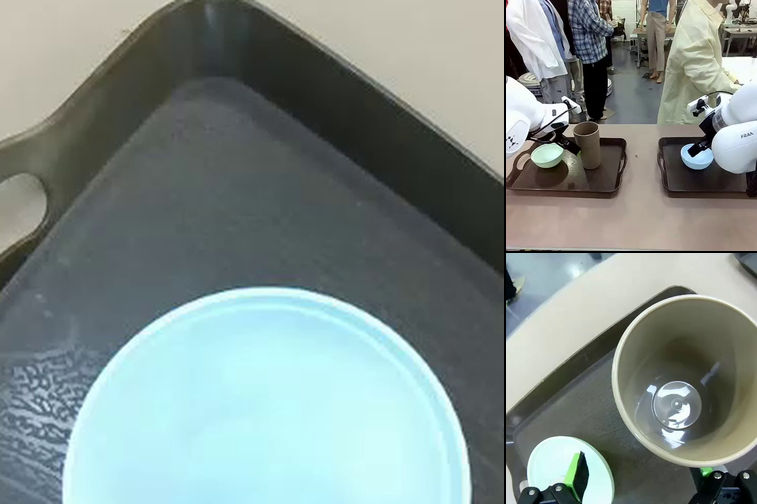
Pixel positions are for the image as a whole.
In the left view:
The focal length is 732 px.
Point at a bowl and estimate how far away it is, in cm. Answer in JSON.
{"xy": [269, 487], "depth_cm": 19.4}
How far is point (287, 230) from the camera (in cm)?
25.9
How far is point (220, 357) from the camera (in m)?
0.194
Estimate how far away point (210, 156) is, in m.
0.259
